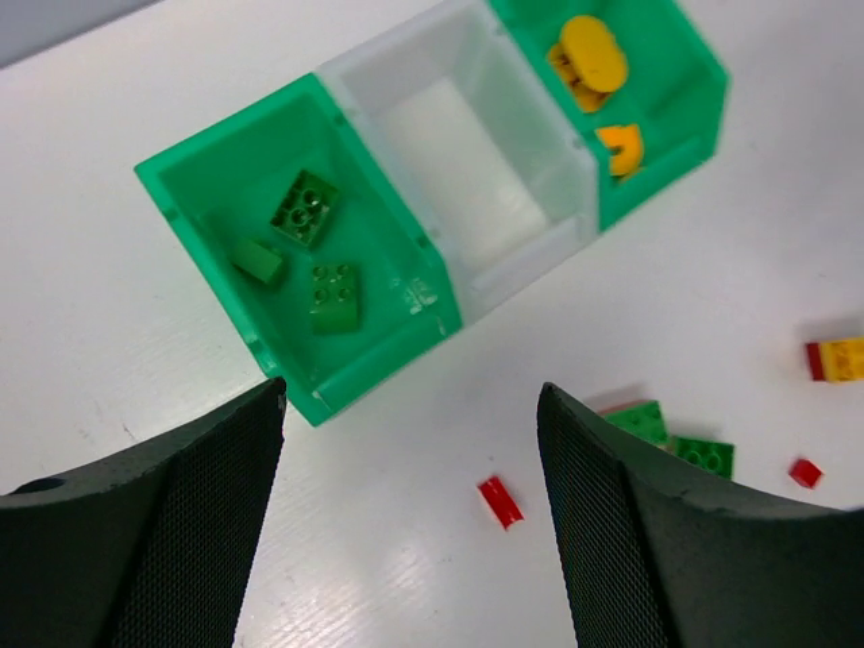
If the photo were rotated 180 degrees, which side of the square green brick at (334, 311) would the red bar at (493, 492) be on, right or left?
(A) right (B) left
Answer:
B
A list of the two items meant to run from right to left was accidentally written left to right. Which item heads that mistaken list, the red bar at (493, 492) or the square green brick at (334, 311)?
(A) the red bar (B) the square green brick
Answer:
B
